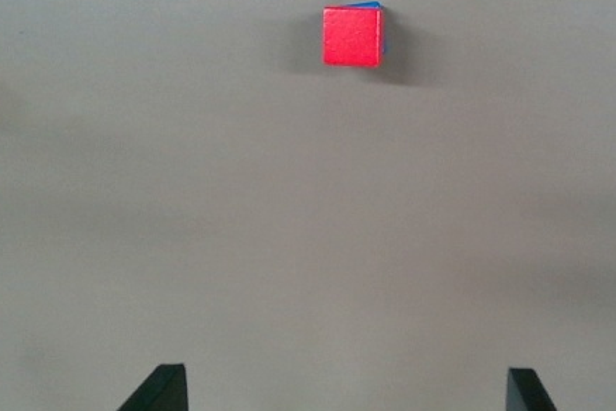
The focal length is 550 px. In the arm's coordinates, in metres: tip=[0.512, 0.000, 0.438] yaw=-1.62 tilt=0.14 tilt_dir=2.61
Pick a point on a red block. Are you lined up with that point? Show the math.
Red block: pixel (353, 37)
Where the gripper would land: (400, 142)
Error right in the picture ≈ -0.036 m
Error up in the picture ≈ 0.109 m
Picture right, in the arm's axes = (cos(yaw), sin(yaw)) = (cos(-1.62), sin(-1.62)) = (-0.049, -0.999)
Picture up, in the arm's axes = (-sin(yaw), cos(yaw)) = (0.999, -0.049)
Move = error right × picture right + error up × picture up = -0.036 × (-0.049, -0.999) + 0.109 × (0.999, -0.049) = (0.111, 0.031) m
New position = tip + move = (0.512, 0.000) + (0.111, 0.031) = (0.623, 0.031) m
Length of the move = √(0.111² + 0.031²) = 0.115 m
Lined up (within 0.02 m)? 0.115 ≥ 0.02, so no
